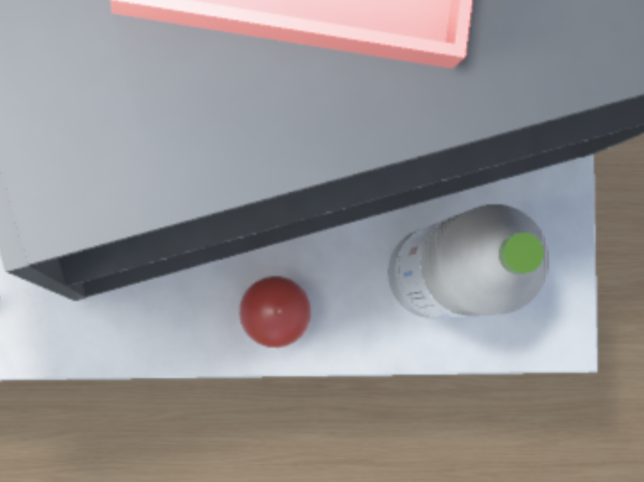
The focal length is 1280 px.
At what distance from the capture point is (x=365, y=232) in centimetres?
123.8

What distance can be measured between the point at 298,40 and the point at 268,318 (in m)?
0.538

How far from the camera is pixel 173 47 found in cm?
64.9

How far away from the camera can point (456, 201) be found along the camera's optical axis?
1252mm

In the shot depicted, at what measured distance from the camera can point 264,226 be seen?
93.1 centimetres

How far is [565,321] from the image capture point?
49.52 inches

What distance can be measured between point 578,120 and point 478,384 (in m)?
0.979

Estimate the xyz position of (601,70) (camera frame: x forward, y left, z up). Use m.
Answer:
(0.677, -0.147, 0.090)

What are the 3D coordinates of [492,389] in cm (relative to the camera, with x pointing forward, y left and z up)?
(190.0, -25.3, -22.1)

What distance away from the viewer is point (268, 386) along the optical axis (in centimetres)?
185.7

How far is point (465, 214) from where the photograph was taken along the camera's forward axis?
1.012m

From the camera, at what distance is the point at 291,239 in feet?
3.994
